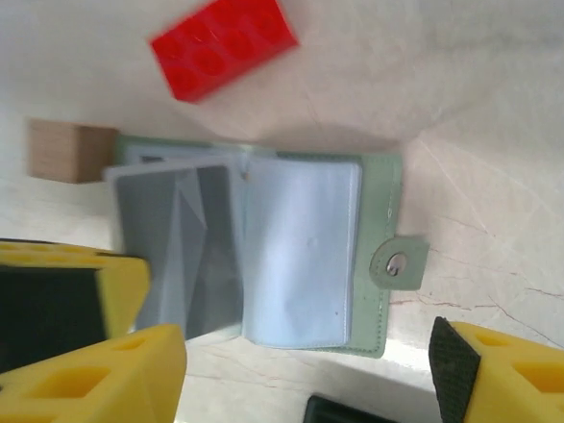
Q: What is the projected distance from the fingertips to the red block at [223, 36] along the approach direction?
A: 4.6 inches.
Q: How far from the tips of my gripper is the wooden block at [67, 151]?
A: 6.3 inches.
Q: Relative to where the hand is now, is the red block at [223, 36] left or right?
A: Left.
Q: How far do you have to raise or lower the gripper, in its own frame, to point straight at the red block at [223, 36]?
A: Up by 2.5 inches.
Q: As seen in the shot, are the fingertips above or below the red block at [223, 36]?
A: Below.
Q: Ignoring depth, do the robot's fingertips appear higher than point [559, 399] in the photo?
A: Yes.
